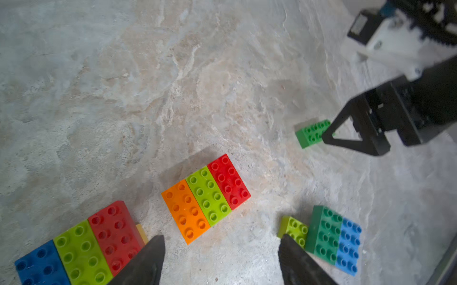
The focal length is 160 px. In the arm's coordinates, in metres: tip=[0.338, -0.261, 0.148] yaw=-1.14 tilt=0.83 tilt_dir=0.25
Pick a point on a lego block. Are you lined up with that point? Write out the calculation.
Lego block: at (211, 201)
Where the gripper would land if it went straight down: (206, 225)
Error right in the image ≈ 0.006 m
Error up in the image ≈ 0.025 m
Image right, in the arm's axes = (cos(yaw), sin(yaw)) = (cos(-1.14), sin(-1.14)) = (0.418, -0.909)
Image up, in the arm's axes = (-sin(yaw), cos(yaw)) = (0.909, 0.418)
Move = error right * image right + error up * image up = 0.006 * (0.418, -0.909) + 0.025 * (0.909, 0.418) = (0.025, 0.005) m
Goal = tip + move = (0.338, -0.261) + (0.025, 0.005) = (0.363, -0.256) m
Distance to move = sqrt(0.025^2 + 0.005^2) = 0.025 m
Lined up (within 0.02 m)? 0.025 >= 0.02, so no
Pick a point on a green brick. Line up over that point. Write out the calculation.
Green brick: at (76, 244)
Where the gripper would land if it went straight down: (206, 225)
Error right in the image ≈ -0.127 m
Error up in the image ≈ -0.015 m
Image right, in the arm's axes = (cos(yaw), sin(yaw)) = (cos(-1.14), sin(-1.14)) = (0.418, -0.909)
Image up, in the arm's axes = (-sin(yaw), cos(yaw)) = (0.909, 0.418)
Move = error right * image right + error up * image up = -0.127 * (0.418, -0.909) + (-0.015) * (0.909, 0.418) = (-0.067, 0.109) m
Goal = tip + move = (0.338, -0.261) + (-0.067, 0.109) = (0.271, -0.152) m
Distance to move = sqrt((-0.067)^2 + 0.109^2) = 0.128 m
Already lined up (within 0.02 m)? 0.128 >= 0.02, so no
